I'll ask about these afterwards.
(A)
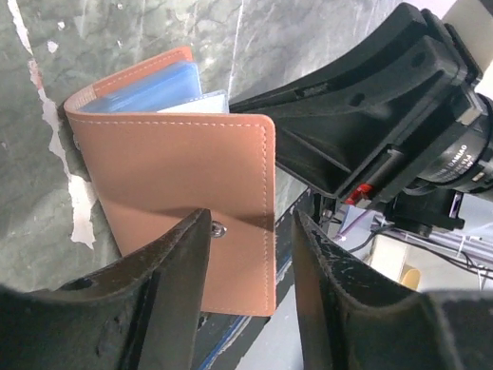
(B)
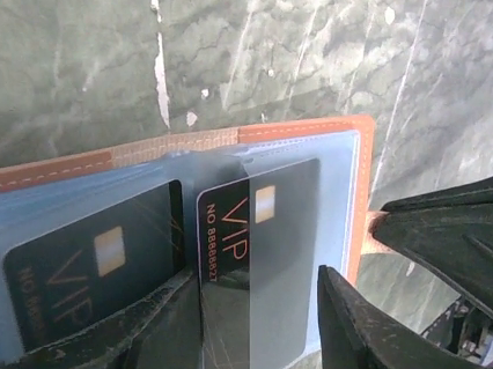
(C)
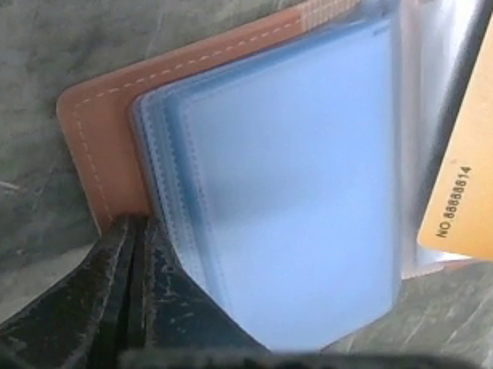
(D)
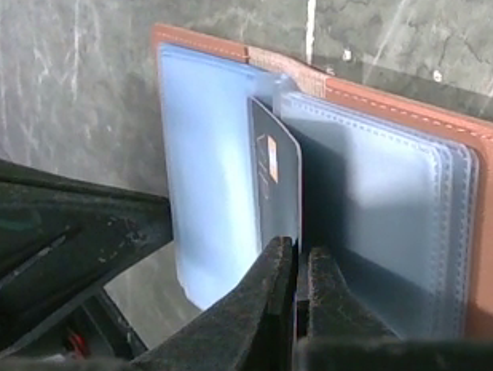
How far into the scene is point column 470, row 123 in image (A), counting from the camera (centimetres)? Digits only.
15.7
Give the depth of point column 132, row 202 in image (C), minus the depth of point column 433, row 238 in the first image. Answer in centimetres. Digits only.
-61.9
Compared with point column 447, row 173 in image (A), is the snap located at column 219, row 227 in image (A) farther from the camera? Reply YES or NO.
NO
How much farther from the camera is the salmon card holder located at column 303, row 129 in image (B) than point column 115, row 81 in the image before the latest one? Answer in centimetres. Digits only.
3.9
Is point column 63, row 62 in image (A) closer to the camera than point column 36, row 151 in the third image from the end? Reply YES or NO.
NO
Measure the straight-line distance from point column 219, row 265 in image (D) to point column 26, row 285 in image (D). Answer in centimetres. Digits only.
7.2
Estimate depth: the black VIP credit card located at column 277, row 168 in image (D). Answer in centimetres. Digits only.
16.2
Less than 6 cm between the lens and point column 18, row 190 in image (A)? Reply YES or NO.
NO
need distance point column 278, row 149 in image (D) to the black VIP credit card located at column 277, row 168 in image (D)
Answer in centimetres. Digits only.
0.6
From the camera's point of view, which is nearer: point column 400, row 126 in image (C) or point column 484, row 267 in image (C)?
point column 400, row 126 in image (C)
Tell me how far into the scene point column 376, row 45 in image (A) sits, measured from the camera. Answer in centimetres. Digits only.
18.8
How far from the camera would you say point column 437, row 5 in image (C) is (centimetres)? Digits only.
15.7
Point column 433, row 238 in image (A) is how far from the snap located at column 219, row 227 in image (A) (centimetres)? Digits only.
73.9
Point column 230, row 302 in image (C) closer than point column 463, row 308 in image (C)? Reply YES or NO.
YES
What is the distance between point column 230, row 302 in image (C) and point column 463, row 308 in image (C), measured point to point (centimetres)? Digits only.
12.4
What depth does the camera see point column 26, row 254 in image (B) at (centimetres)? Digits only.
10.8
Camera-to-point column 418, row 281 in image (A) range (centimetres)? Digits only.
97.4
